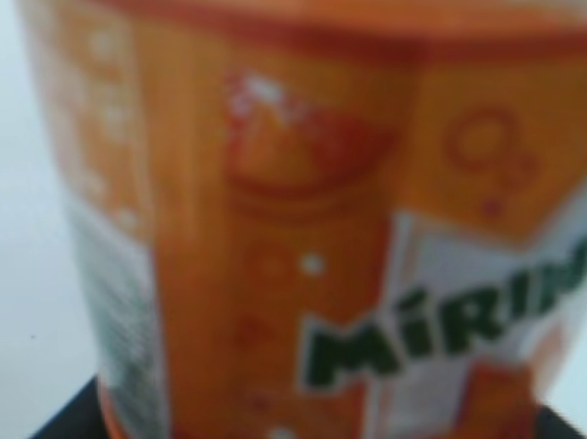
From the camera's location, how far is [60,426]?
9.4 centimetres

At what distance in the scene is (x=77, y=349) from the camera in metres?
0.21

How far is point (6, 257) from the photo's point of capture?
0.24 meters

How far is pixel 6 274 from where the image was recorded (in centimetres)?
23.5

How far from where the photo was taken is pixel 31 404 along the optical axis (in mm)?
199

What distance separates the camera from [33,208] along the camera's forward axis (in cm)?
25.9

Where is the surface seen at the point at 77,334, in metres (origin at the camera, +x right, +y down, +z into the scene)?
(-0.067, 0.036, 0.218)

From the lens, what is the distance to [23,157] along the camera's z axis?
0.918 feet

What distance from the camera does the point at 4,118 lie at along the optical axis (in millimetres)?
299

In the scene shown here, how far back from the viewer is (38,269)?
23.7cm
